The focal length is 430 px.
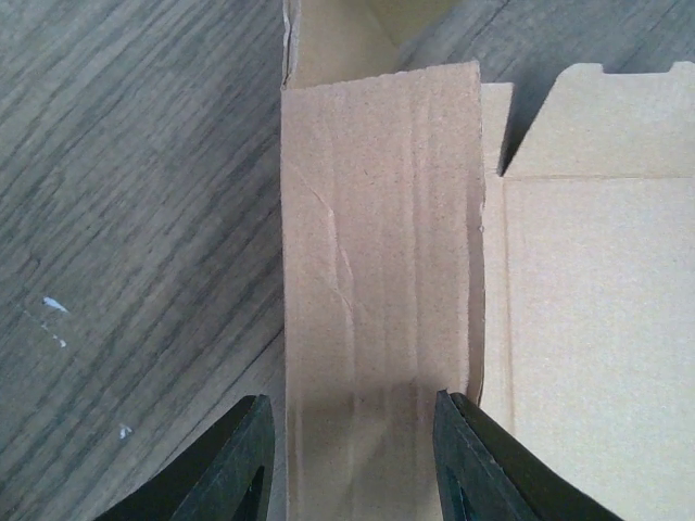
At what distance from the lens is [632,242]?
0.633 ft

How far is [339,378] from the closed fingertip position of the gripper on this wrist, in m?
0.01

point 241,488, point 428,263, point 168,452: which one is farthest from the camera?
point 168,452

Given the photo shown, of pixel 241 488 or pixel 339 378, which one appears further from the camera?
pixel 339 378

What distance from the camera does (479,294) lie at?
9.5cm

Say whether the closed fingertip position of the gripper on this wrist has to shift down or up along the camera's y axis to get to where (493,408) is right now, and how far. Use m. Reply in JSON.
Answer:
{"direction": "down", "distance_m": 0.029}

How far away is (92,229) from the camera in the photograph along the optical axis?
0.618 ft

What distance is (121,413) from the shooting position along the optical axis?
184 millimetres

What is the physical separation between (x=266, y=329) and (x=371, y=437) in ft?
0.33

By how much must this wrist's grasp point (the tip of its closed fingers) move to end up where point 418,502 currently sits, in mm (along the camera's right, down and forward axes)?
(15, 20, 2)

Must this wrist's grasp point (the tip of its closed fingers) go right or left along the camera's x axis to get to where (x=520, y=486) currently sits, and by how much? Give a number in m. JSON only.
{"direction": "right", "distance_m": 0.022}

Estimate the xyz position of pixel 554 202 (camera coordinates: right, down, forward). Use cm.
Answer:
(9.2, -2.8, 19.3)

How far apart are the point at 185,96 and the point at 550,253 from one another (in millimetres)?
181

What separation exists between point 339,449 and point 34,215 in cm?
17.8

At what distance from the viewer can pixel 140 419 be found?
184 mm

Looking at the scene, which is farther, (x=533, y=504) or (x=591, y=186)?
(x=591, y=186)

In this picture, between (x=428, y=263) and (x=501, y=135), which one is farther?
(x=501, y=135)

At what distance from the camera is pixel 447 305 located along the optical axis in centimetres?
9.4

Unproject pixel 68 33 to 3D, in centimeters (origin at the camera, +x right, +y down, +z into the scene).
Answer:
(-13.0, -10.6, 19.3)

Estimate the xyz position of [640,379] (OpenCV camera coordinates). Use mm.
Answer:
(130, 52, 190)

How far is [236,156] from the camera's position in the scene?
0.19 metres

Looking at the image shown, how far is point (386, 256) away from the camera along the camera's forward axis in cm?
9.4

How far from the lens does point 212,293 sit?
0.19m

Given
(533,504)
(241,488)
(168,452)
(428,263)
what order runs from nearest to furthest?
(533,504), (241,488), (428,263), (168,452)

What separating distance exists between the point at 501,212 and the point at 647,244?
0.229 ft

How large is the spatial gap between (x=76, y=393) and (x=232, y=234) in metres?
0.10

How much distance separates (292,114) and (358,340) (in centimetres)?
5.3
